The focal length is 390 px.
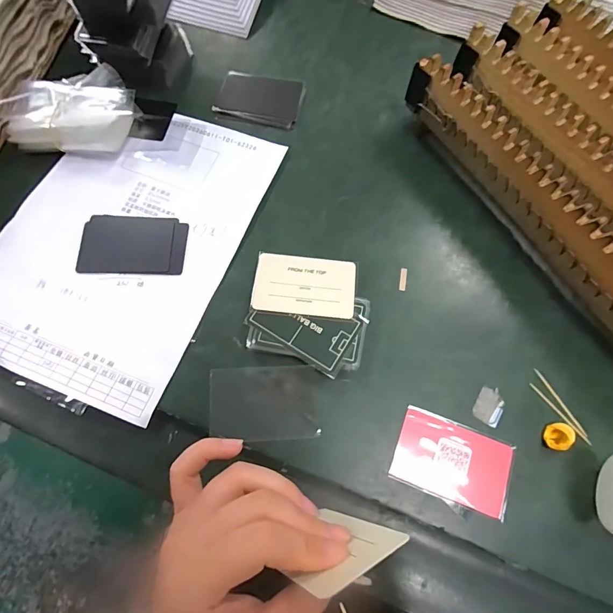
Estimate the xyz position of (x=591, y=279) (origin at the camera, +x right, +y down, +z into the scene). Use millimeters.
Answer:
(227, -22, 310)

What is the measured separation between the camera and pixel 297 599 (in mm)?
187

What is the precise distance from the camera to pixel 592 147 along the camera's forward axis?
1.044 feet

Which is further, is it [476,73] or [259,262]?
[476,73]

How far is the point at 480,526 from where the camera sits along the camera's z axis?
0.291m

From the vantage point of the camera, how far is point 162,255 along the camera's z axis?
13.97 inches

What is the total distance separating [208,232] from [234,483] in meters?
0.236

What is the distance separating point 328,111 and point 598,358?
0.349 m

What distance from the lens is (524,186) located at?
326 mm

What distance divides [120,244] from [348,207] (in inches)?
8.51

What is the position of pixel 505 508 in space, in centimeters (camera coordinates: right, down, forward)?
(15.1, 15.3, 29.5)

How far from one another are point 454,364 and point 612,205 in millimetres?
186

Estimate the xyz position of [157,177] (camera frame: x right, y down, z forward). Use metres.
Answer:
(-0.148, -0.129, 0.388)

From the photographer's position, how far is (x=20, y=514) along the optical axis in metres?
0.964

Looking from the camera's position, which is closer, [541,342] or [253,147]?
[541,342]

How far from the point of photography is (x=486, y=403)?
1.047ft

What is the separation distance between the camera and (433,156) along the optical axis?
400mm

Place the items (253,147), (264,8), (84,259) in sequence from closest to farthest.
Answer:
(84,259), (253,147), (264,8)

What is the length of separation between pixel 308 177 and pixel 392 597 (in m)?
0.361

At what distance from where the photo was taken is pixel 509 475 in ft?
0.981

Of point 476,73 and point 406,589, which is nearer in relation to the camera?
point 406,589

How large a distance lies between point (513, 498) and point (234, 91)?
470mm

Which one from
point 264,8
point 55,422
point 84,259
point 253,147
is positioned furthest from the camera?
point 264,8
